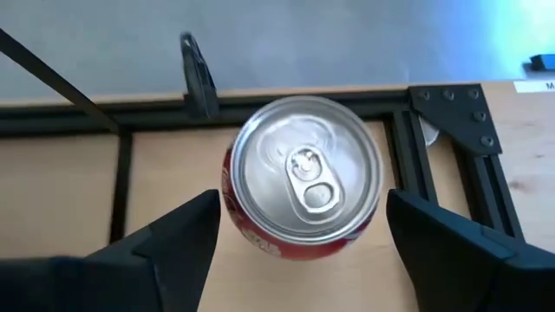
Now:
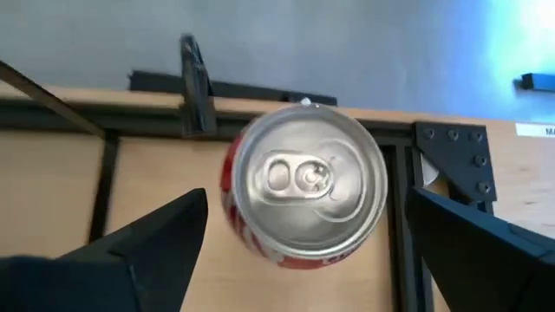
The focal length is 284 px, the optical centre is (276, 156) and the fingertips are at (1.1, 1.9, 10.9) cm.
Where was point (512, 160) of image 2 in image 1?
[515, 117]
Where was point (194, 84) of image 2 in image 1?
[196, 75]
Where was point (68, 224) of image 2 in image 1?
[92, 218]
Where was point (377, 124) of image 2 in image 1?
[372, 93]
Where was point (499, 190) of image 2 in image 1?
[504, 143]
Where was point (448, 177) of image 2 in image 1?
[449, 134]
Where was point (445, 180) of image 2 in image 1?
[446, 138]
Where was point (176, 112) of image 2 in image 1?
[182, 102]
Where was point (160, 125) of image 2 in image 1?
[169, 116]
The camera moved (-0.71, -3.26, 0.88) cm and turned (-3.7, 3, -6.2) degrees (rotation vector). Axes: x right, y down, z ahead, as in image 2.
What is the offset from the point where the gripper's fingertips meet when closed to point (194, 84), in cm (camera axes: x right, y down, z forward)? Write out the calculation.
Same point in image 1: (196, 75)
Lens distortion: small
With the camera's turn undone = (196, 75) rotated by (3.7, -3, 6.2) degrees = (188, 44)
Shift in y = 44 − 84 = -40 px
Pixels from centre = 44 − 156 = -112 px
Depth = (focal length × move down − pixels from centre × move ahead) ÷ shift = (284 × (-3.26) − (-112) × 0.88) ÷ (-40) = (-925.84 − (-98.56)) ÷ (-40) = -827.28 ÷ (-40) = 20.7 cm
Right of the camera = (x − centre x) × depth ÷ focal length = (194 − 276) × 20.7 ÷ 284 = -6.0 cm
Down from the camera = (y − centre y) × depth ÷ focal length = (84 − 156) × 20.7 ÷ 284 = -5.2 cm
Offset = (right, down, depth) − fingertips = (-6.0, -5.2, 20.7) − (1.1, 1.9, 10.9) = (-7.1, -7.1, 9.8) cm
Between the fingers? no
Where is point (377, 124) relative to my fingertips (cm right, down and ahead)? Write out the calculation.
Same point in image 1: (372, 93)
Lens distortion: small
With the camera's turn undone = (372, 93) rotated by (3.7, -3, 6.2) degrees = (364, 85)
Shift in y = 85 − 124 = -39 px
Pixels from centre = 85 − 156 = -71 px
Depth = (focal length × move down − pixels from centre × move ahead) ÷ shift = (284 × (-3.26) − (-71) × 0.88) ÷ (-39) = (-925.84 − (-62.48)) ÷ (-39) = -863.36 ÷ (-39) = 22.1 cm
Right of the camera = (x − centre x) × depth ÷ focal length = (377 − 276) × 22.1 ÷ 284 = 7.9 cm
Down from the camera = (y − centre y) × depth ÷ focal length = (124 − 156) × 22.1 ÷ 284 = -2.5 cm
Offset = (right, down, depth) − fingertips = (7.9, -2.5, 22.1) − (1.1, 1.9, 10.9) = (6.8, -4.4, 11.2) cm
Between the fingers? no
